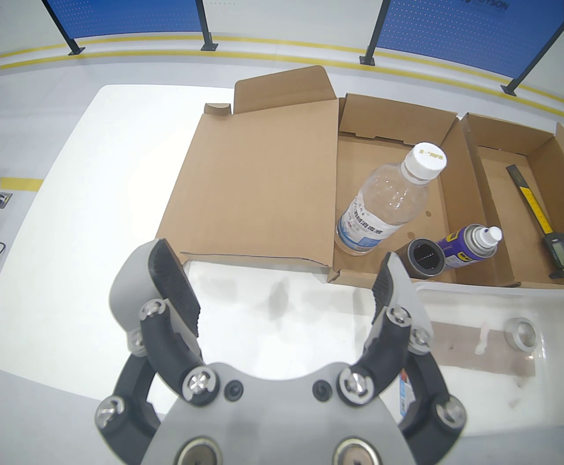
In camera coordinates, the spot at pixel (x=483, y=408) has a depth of 25 cm.
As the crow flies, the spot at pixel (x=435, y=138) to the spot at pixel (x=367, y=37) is 211 cm.
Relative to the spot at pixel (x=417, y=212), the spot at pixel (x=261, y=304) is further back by 9 cm.
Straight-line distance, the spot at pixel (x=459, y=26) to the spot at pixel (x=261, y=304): 265 cm.
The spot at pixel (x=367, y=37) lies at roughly 171 cm from the camera.
